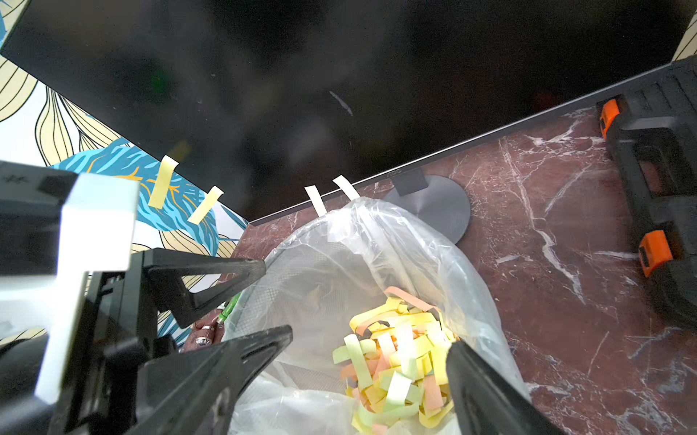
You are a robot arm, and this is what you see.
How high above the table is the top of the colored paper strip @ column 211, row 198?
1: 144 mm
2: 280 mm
2
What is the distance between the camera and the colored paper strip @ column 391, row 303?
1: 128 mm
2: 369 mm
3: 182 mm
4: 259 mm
2
